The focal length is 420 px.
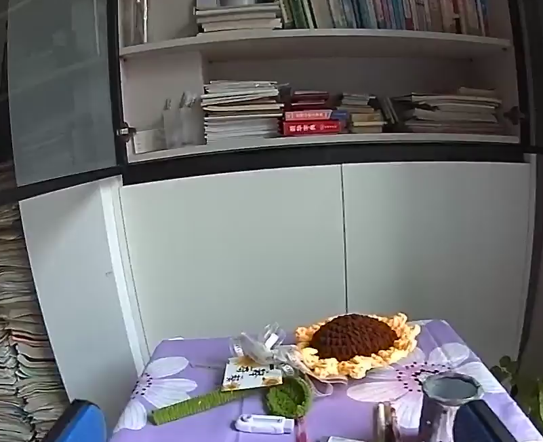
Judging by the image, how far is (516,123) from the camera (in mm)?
954

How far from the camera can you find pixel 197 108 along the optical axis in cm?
96.2

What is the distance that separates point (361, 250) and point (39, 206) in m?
0.772

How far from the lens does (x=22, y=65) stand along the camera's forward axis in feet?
2.042

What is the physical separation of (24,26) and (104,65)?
279 millimetres

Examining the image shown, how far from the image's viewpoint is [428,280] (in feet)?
3.251

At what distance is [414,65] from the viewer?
3.904ft

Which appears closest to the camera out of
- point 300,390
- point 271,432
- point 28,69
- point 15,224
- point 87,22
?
point 271,432

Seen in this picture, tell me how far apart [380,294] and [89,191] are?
2.401ft

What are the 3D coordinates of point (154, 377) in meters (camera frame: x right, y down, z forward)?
(-0.202, 0.260, 0.655)

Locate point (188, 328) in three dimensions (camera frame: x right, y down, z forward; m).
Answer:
(-0.210, 0.263, 0.999)

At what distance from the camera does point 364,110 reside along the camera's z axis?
3.390 feet

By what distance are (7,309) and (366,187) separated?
3.375 ft

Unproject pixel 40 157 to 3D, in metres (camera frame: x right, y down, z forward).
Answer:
(-0.394, -0.121, 0.632)

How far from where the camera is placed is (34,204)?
0.871 m

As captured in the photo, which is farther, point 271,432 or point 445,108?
point 445,108

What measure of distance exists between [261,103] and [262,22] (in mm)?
203

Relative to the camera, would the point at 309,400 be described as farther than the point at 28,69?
No

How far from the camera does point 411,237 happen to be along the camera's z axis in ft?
3.182

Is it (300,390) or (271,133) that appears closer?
(300,390)

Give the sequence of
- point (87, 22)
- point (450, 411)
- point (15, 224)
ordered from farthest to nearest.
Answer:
1. point (15, 224)
2. point (87, 22)
3. point (450, 411)

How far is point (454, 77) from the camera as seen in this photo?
46.84 inches

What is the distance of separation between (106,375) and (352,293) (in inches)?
26.03
